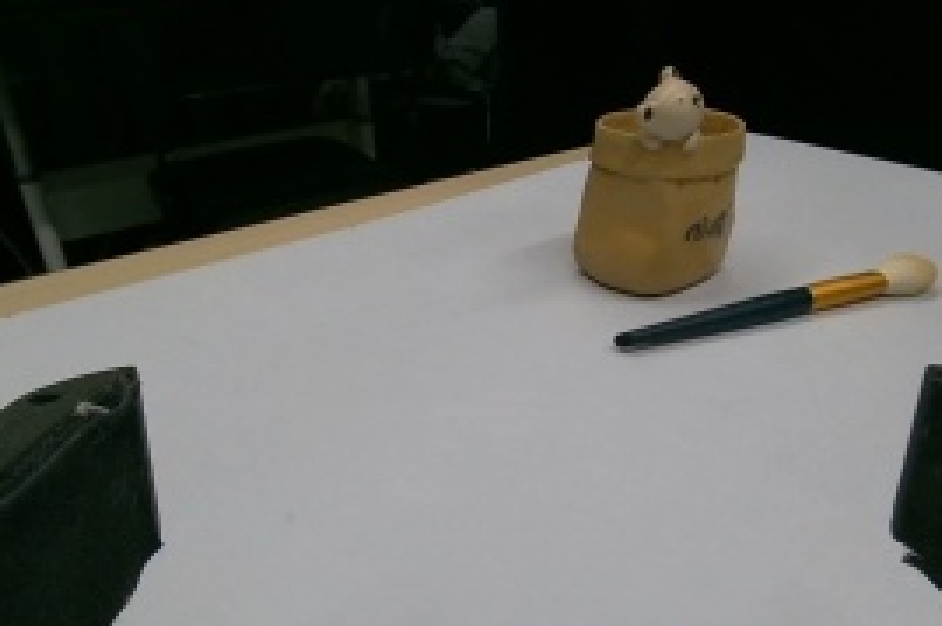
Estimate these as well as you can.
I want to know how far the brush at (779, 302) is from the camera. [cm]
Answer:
about 35.8 centimetres
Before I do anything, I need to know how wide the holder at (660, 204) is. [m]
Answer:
about 0.073 metres
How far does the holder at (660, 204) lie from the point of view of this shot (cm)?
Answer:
about 36.2 centimetres
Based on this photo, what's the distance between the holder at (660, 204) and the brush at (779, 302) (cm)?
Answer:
about 7.3 centimetres
